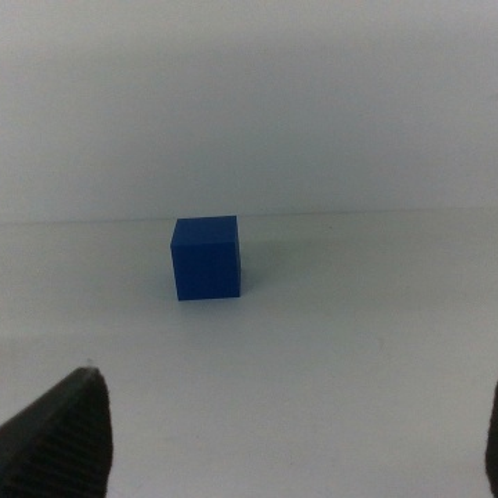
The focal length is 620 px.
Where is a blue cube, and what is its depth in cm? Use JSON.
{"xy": [206, 235], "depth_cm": 49.6}
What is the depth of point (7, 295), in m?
0.524
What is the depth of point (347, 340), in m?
0.455
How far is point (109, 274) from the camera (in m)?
0.556
